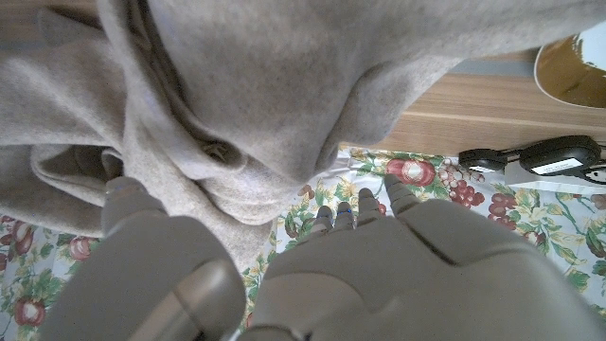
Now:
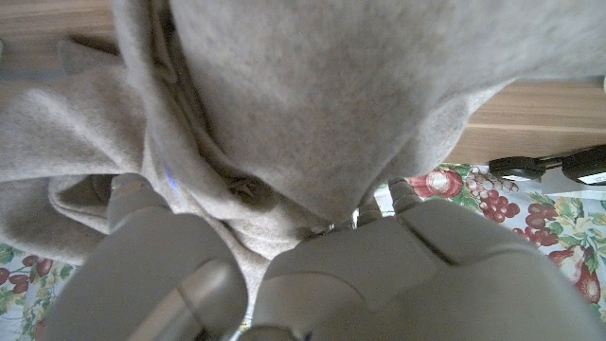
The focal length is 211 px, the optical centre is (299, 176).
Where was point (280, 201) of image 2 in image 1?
[248, 163]
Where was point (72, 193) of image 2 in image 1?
[54, 162]
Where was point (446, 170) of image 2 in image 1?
[421, 160]
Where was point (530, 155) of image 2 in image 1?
[494, 148]
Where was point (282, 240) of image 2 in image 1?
[252, 201]
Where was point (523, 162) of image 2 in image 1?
[487, 154]
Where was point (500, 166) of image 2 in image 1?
[467, 157]
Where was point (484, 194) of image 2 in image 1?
[454, 184]
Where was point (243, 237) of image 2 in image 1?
[217, 199]
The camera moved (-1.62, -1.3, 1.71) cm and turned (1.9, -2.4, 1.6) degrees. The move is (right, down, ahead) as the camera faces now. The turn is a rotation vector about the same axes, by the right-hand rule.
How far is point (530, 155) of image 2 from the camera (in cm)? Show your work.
Match in image 1: (494, 148)
Lens distortion: small
Without the rotation = (494, 148) rotated by (-1.9, 2.4, -1.6) degrees = (509, 148)
Disparity in x = 509 - 530 = -21 px
Pixels from centre = 509 - 299 = 210 px
Depth = (focal length · move right - pixels from centre · move ahead) / disparity = (211 · (-1.62) - 210 · 1.71) / (-21) = (-341.82 - 359.1) / (-21) = -700.92 / (-21) = 33.4 cm
